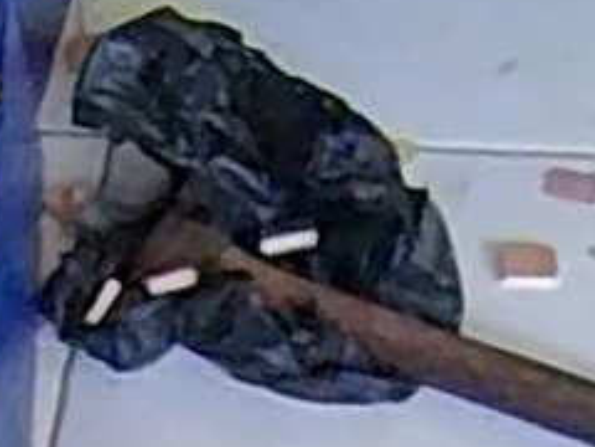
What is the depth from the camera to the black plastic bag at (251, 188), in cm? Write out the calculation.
Opposite edges: (42, 287), (462, 287)
Physical span across the line of sight ≈ 18.0 cm
Span in pixels = 462 − 42 = 420 px
Focal length ≈ 1740 px
Depth = focal length × physical span / span in pixels = 1740 × 18.0 / 420 = 74.6 cm
